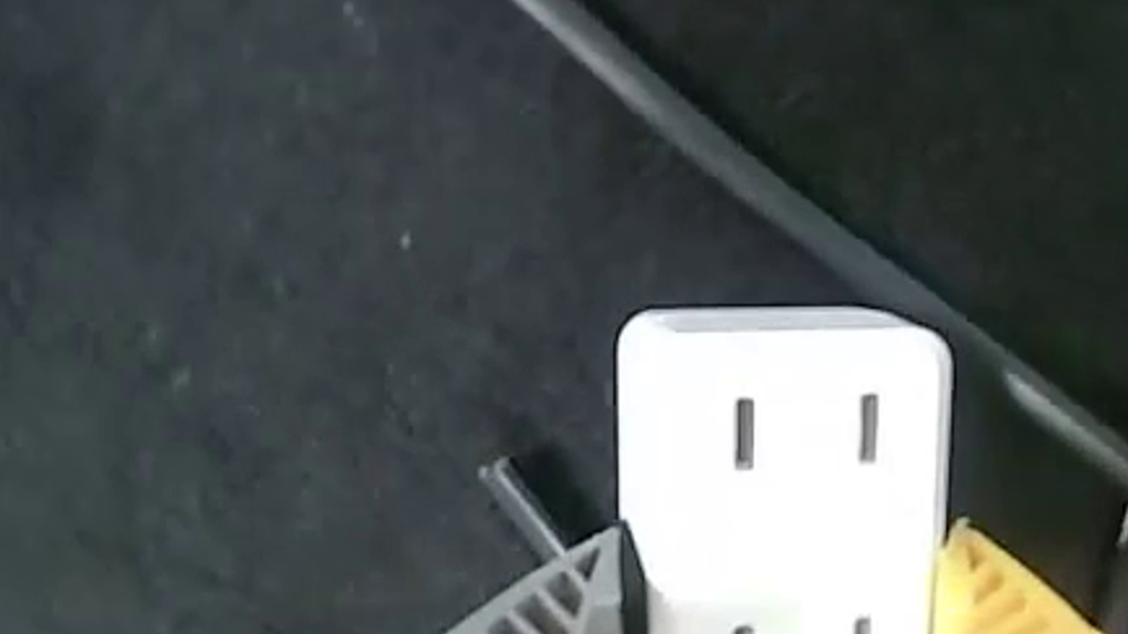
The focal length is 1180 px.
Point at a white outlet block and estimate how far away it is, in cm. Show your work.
Position in the image: (786, 432)
Endpoints: (648, 582), (931, 582)
Span in the image = 931 - 648 = 283 px
Actual span: about 2.7 cm
Depth = focal length * actual span / span in the image = 1180 * 2.7 / 283 = 11.3 cm
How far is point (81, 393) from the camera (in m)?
0.14
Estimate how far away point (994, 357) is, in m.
0.12
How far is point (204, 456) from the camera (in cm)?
14.4
